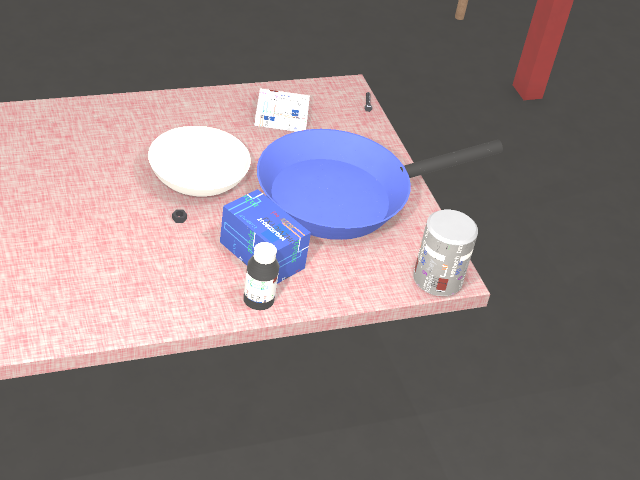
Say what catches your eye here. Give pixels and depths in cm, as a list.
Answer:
- bowl [199,160]: 182.0 cm
- box [282,110]: 191.2 cm

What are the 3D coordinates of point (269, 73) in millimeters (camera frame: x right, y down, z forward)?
(-138, -454, 3128)

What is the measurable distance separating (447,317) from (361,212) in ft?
2.640

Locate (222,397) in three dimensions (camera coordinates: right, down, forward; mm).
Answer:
(-193, 313, 2275)

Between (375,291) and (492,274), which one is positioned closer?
(375,291)

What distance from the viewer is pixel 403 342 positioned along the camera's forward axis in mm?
2451

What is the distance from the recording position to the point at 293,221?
1.638 m

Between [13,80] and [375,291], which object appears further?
[13,80]

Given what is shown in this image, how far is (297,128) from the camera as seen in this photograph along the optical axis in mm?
1911

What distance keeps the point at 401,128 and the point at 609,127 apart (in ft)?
1.956

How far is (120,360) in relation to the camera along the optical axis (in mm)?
1534

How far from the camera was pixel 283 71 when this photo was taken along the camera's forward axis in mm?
3144

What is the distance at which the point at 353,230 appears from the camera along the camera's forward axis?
5.572 ft

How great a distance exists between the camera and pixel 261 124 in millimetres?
1910

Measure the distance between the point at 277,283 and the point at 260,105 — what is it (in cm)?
39.7

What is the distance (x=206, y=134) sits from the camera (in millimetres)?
1825

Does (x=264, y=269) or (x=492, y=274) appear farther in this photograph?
(x=492, y=274)

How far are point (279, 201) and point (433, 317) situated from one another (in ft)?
2.758
